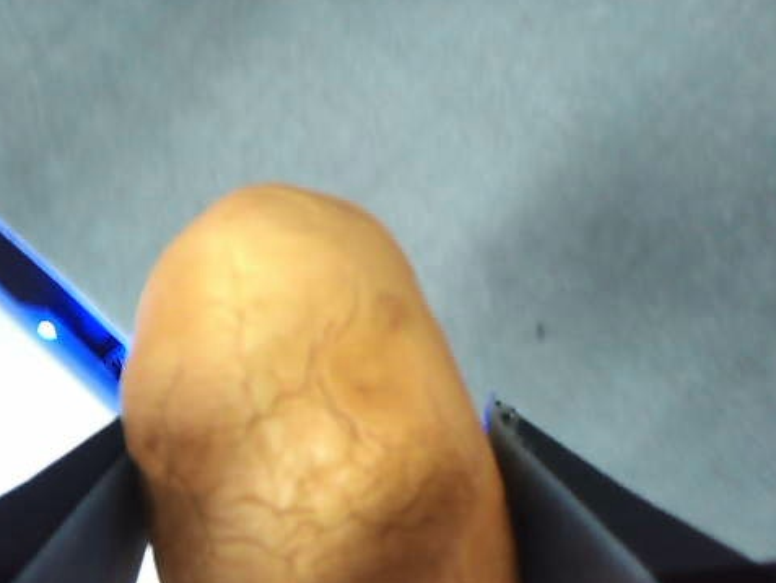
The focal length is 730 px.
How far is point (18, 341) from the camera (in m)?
0.34
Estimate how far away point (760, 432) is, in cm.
34.0
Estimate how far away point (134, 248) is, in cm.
33.7
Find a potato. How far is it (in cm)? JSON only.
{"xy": [316, 482], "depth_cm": 8.9}
